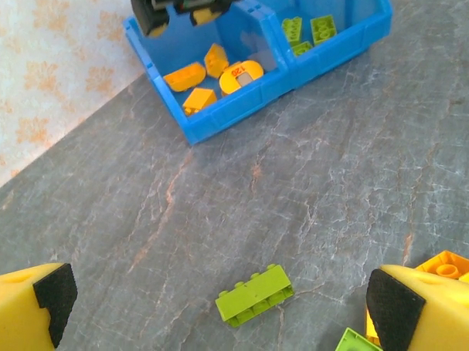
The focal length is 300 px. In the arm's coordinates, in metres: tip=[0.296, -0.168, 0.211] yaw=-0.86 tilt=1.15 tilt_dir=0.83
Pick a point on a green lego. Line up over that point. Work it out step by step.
Green lego: at (253, 296)
Spot straight below the gripper: below the picture
Gap right in the picture ~ -0.021 m
Gap up in the picture ~ 0.043 m
Picture right, in the arm's axes = (cos(yaw), sin(yaw)) = (cos(-0.86), sin(-0.86)) = (0.652, -0.758)
Picture up, in the arm's axes = (-sin(yaw), cos(yaw)) = (0.758, 0.652)
Move = gap right * picture right + gap up * picture up = -0.021 * (0.652, -0.758) + 0.043 * (0.758, 0.652) = (0.019, 0.044) m
Goal = tip + move = (0.296, -0.168) + (0.019, 0.044) = (0.315, -0.124) m
Distance to move = sqrt(0.019**2 + 0.044**2) = 0.048 m
Lined up already (within 0.02 m)? 0.048 >= 0.02, so no
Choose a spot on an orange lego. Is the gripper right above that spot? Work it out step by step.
Orange lego: at (189, 76)
Spot straight below the gripper: below the picture
Gap right in the picture ~ -0.101 m
Gap up in the picture ~ 0.388 m
Picture right, in the arm's axes = (cos(yaw), sin(yaw)) = (cos(-0.86), sin(-0.86)) = (0.652, -0.758)
Picture up, in the arm's axes = (-sin(yaw), cos(yaw)) = (0.758, 0.652)
Move = gap right * picture right + gap up * picture up = -0.101 * (0.652, -0.758) + 0.388 * (0.758, 0.652) = (0.228, 0.330) m
Goal = tip + move = (0.296, -0.168) + (0.228, 0.330) = (0.524, 0.162) m
Distance to move = sqrt(0.228**2 + 0.330**2) = 0.401 m
Lined up (within 0.02 m)? 0.401 >= 0.02, so no
